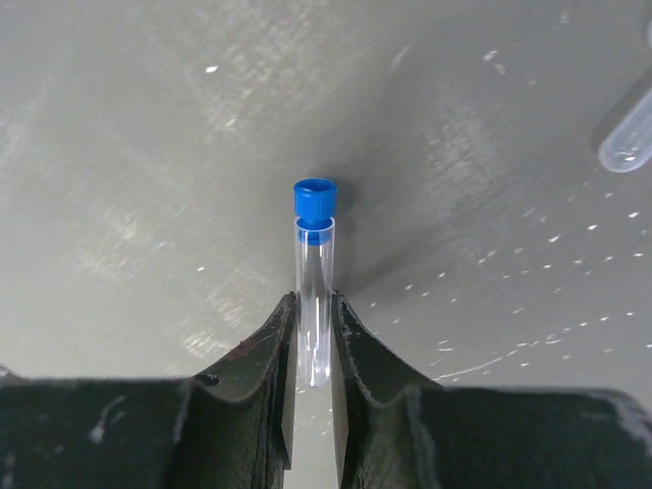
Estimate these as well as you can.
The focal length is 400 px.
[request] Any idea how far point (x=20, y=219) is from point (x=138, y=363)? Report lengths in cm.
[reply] 8.0cm
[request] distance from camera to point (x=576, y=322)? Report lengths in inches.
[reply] 5.9in
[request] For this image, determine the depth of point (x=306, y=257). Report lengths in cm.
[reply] 13.6cm
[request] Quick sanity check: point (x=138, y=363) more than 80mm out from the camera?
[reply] Yes
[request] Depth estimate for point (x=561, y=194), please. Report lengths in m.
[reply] 0.124m
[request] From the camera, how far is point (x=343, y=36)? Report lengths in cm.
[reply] 10.8cm
